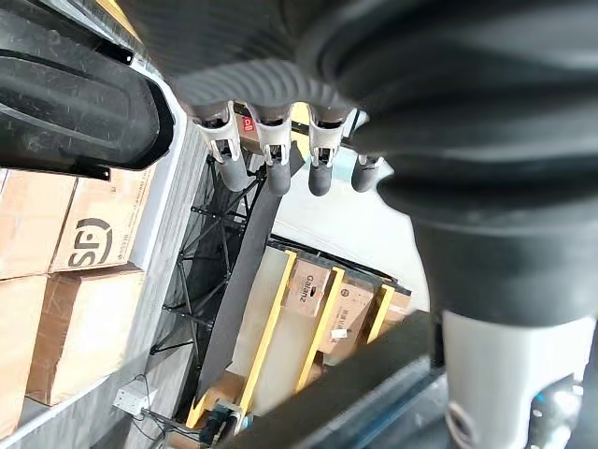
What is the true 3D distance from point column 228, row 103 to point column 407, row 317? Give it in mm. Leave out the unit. 141
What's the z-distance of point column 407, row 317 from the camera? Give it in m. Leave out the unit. 0.161
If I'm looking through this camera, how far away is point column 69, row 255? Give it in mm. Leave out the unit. 395
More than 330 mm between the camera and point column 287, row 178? no
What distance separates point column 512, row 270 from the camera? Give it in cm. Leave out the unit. 5.2
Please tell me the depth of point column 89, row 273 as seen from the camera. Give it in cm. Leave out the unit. 44.1
